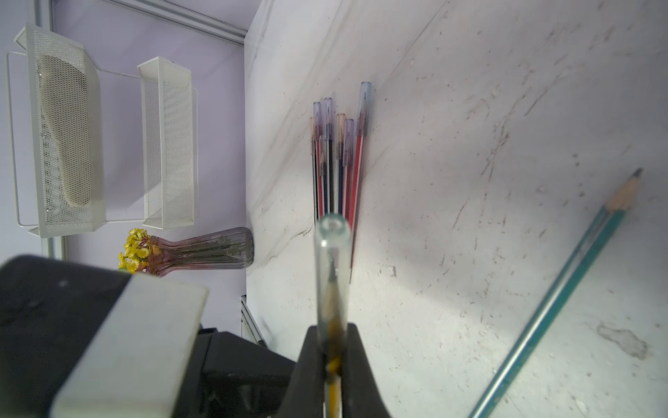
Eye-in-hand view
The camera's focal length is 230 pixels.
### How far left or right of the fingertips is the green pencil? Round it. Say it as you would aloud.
eleven centimetres to the right

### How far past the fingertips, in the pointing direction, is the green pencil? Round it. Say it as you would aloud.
two centimetres

